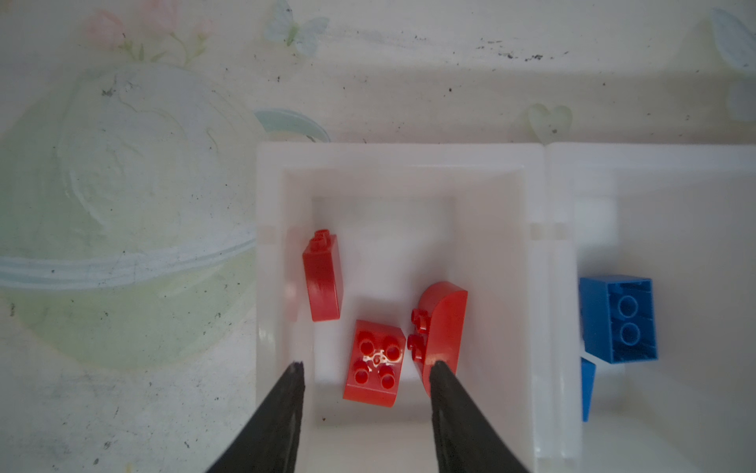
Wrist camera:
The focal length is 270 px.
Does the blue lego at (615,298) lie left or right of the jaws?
right
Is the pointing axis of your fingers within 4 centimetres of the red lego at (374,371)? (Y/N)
N
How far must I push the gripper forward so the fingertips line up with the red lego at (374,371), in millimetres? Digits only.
46
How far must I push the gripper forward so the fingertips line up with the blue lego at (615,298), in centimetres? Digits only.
6.8
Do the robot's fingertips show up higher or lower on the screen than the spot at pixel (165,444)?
higher
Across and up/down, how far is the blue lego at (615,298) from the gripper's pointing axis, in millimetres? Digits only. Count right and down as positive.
[155, 23]
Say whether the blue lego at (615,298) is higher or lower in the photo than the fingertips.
higher
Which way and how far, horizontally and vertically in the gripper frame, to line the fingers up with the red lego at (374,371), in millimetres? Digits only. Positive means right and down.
[3, 58]
